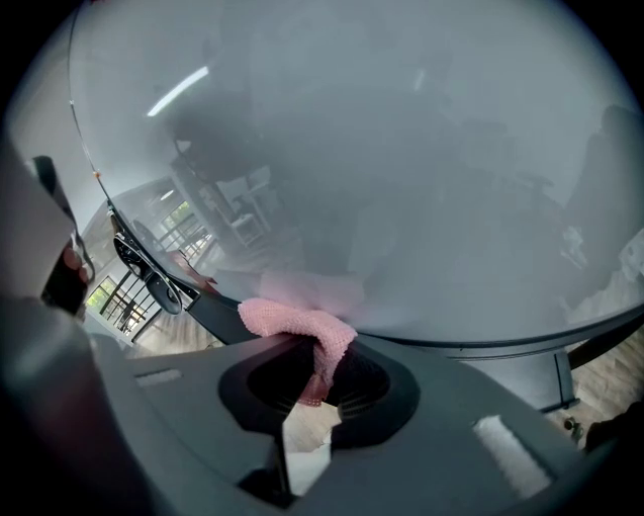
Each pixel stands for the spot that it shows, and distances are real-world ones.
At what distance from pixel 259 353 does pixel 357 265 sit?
0.203 feet

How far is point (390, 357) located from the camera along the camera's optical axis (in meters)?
0.063

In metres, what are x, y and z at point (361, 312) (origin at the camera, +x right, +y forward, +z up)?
(0.027, 0.099, -0.037)

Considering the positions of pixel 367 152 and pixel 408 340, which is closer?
pixel 367 152

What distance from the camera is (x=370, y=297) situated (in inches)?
3.50

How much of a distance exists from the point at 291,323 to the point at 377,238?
77mm

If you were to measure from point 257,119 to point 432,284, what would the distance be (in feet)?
0.283

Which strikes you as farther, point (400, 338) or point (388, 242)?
point (400, 338)

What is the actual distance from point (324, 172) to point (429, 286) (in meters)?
0.058

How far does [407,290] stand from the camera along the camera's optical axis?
0.198 ft

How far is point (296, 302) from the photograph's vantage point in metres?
0.115

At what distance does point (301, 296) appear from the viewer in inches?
4.28

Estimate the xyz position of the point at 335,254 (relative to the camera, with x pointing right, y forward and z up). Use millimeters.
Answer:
(5, 62, 1)

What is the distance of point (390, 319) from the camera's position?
0.095m

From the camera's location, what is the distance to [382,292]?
0.067 metres

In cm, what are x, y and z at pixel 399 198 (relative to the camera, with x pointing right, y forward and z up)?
(2.2, 3.9, 1.7)

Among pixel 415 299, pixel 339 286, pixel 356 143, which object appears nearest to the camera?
pixel 356 143

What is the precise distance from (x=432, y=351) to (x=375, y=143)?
0.140 m

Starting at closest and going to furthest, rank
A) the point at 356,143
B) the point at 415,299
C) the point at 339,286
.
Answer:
the point at 356,143, the point at 415,299, the point at 339,286

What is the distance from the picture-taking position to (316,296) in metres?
0.103

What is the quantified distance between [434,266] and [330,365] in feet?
0.273

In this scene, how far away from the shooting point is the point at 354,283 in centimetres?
8.4

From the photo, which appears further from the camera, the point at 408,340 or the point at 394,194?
the point at 408,340
